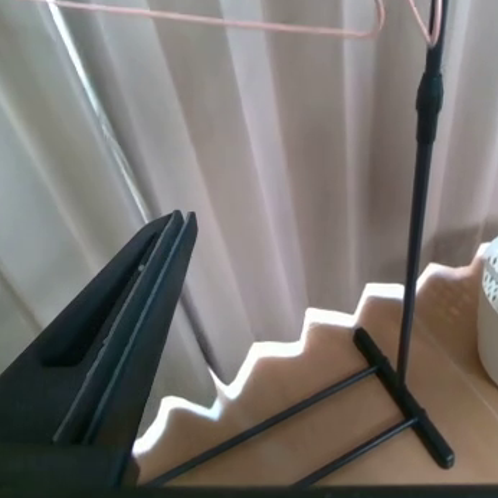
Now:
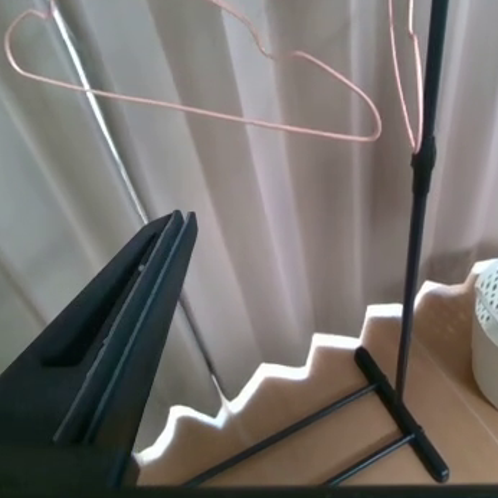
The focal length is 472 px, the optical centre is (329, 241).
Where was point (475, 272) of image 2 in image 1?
[481, 254]
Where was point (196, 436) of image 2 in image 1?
[188, 420]
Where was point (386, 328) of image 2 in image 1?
[386, 309]
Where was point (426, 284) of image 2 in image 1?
[430, 266]
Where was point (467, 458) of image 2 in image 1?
[473, 442]
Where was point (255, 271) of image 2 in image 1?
[248, 241]
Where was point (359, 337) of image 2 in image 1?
[355, 314]
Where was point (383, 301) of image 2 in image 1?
[383, 280]
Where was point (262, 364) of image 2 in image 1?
[255, 343]
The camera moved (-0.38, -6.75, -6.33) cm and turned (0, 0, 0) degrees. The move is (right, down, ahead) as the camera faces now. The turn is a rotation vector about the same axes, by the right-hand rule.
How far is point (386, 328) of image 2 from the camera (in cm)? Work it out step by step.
In image 1: (386, 309)
Lens distortion: small
With the camera's turn undone = (386, 309) rotated by (0, 0, 0) degrees = (386, 309)
Disparity in y = 309 - 328 = -19 px
Pixels from centre = 309 - 241 = 68 px
Depth = (focal length × move down - pixels from centre × move ahead) / disparity = (472 × (-6.75) - 68 × (-6.33)) / (-19) = (-3186 - (-430.44)) / (-19) = -2755.56 / (-19) = 145.0 cm
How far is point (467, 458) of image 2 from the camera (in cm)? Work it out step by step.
In image 1: (473, 442)
Lens distortion: small
With the camera's turn undone = (473, 442) rotated by (0, 0, 0) degrees = (473, 442)
Disparity in y = 442 - 458 = -16 px
Pixels from centre = 442 - 241 = 201 px
Depth = (focal length × move down - pixels from centre × move ahead) / disparity = (472 × (-6.75) - 201 × (-6.33)) / (-16) = (-3186 - (-1272.33)) / (-16) = -1913.67 / (-16) = 119.6 cm
